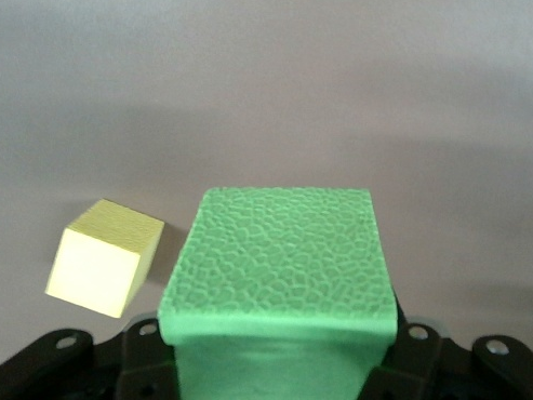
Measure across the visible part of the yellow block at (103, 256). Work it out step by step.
Actual size ≈ 8.7 cm
Edges: (86, 307), (122, 205)
Size in pixels = √((122 − 86)² + (307 − 205)²) = 108 px
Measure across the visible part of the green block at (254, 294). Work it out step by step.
Actual size ≈ 6.0 cm
Edges: (163, 294), (392, 294)
Size in pixels = 392 − 163 = 229 px
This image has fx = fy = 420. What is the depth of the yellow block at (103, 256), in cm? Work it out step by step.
Distance from the camera = focal length × actual size ÷ size in pixels = 420 × 8.7 ÷ 108 = 33.8 cm
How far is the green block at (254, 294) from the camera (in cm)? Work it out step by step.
Distance from the camera = focal length × actual size ÷ size in pixels = 420 × 6.0 ÷ 229 = 11.0 cm
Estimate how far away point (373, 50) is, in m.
0.347
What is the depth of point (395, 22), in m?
0.341
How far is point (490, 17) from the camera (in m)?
0.342
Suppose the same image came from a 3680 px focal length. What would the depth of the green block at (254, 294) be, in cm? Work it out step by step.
Distance from the camera = focal length × actual size ÷ size in pixels = 3680 × 6.0 ÷ 229 = 96.4 cm
